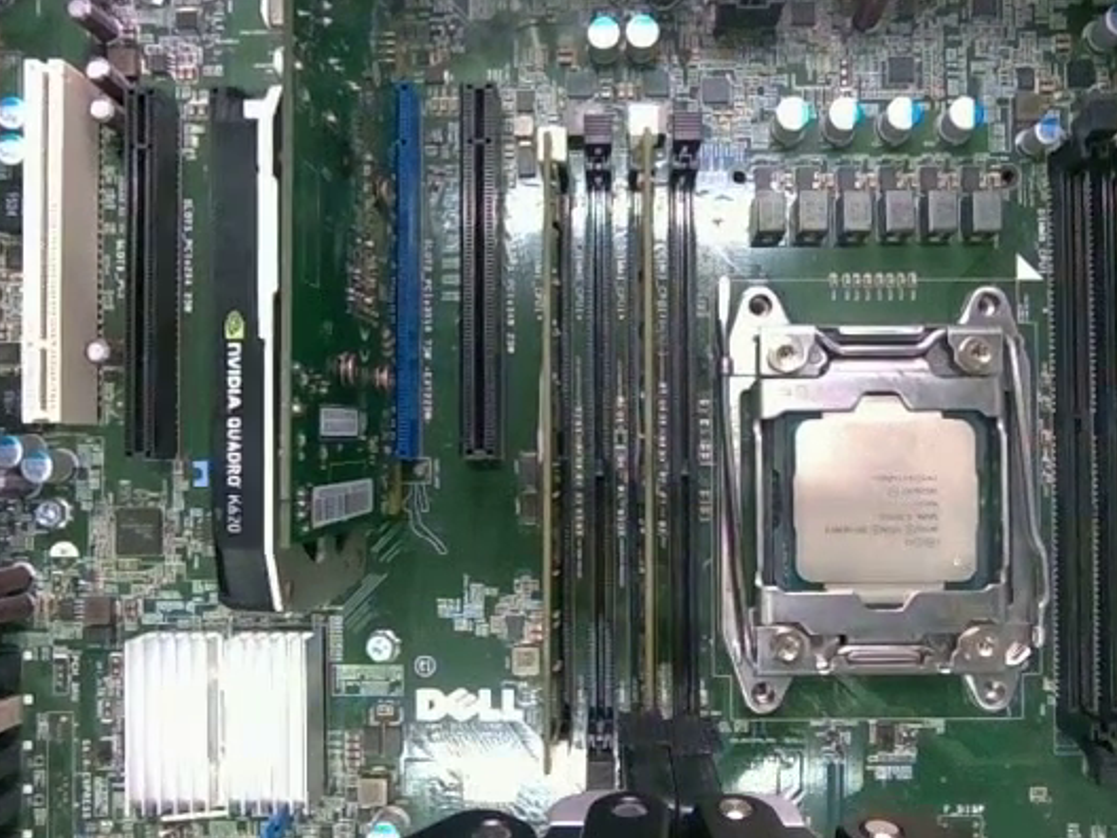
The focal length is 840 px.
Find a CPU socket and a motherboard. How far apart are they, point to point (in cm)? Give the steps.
CPU socket: pixel (881, 540), depth ~ 19.7 cm
Motherboard: pixel (500, 335), depth ~ 20.4 cm
Difference in the image plane ~ 10.3 cm
Depth difference = 20.4 - 19.7 = 0.7 cm
Distance = sqrt(difference in the image plane**2 + depth difference**2) = sqrt(10.3**2 + 0.7**2) = 10.3 cm
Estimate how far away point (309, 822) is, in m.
0.20
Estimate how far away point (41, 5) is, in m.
0.21
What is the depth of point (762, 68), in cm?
20.7
